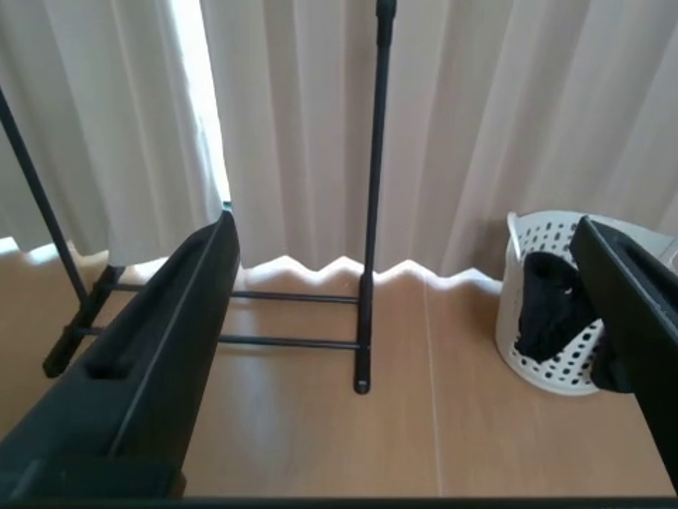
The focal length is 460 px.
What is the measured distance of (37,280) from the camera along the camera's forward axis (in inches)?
55.53

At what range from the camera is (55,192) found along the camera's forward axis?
1.316 m

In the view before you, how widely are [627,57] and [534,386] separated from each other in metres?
0.797

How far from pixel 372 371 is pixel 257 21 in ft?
2.811

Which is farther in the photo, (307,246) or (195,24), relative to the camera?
(307,246)

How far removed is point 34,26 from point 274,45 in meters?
0.505

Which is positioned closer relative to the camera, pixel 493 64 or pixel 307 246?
pixel 493 64

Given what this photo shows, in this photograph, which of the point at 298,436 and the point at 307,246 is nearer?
the point at 298,436

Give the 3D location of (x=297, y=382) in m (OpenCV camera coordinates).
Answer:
(-0.099, 0.316, 1.140)

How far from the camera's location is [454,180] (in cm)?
117.6

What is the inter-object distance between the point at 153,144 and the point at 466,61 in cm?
79.6

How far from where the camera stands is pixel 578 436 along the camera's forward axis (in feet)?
3.367

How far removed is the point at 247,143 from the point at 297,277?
0.452 metres

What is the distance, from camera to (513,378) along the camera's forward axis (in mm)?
1149

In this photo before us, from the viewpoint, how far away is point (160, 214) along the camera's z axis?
1.335 meters

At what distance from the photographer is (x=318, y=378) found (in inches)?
45.30

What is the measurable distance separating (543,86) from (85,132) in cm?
106.1

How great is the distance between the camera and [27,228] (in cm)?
142.3

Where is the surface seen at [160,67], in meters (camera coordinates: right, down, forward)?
(-0.393, -0.415, 1.042)

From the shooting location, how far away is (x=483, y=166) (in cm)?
113.3

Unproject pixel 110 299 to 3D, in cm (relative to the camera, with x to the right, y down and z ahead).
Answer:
(-64.2, 12.7, 134.3)
